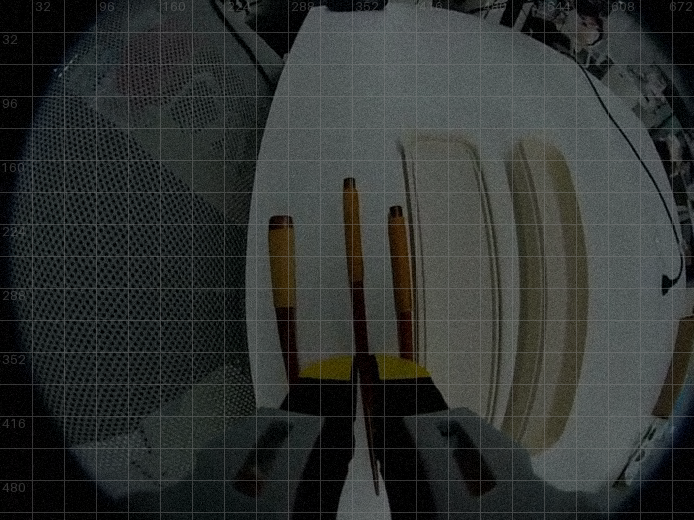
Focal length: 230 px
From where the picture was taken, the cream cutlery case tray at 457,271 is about 12.8 cm away.
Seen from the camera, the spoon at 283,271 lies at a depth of 12.8 cm.
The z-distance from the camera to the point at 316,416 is 6.0 cm.
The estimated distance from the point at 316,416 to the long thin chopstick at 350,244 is 9.4 cm.
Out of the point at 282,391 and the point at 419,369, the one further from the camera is the point at 282,391.
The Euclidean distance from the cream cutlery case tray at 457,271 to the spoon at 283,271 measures 10.2 cm.
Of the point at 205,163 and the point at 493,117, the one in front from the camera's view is the point at 205,163.
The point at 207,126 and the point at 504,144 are 23.5 cm apart.
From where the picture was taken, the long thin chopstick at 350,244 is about 13.3 cm away.
